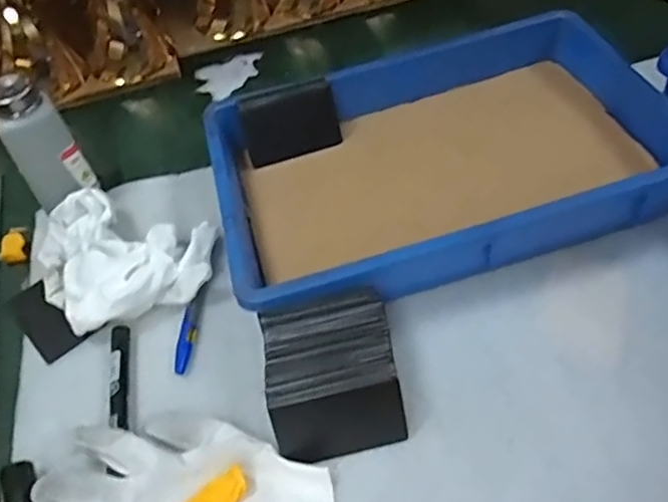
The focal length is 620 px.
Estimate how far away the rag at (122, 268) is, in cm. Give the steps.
Edges: (34, 256), (210, 256)
Actual size ≈ 14.7 cm
Apparent size = 210 - 34 = 176 px
Depth = focal length * actual size / apparent size = 620 * 14.7 / 176 = 51.8 cm
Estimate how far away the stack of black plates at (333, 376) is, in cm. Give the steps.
Edges: (316, 303), (349, 454)
Actual size ≈ 10.6 cm
Apparent size = sqrt((349 - 316)^2 + (454 - 303)^2) = 155 px
Depth = focal length * actual size / apparent size = 620 * 10.6 / 155 = 42.4 cm
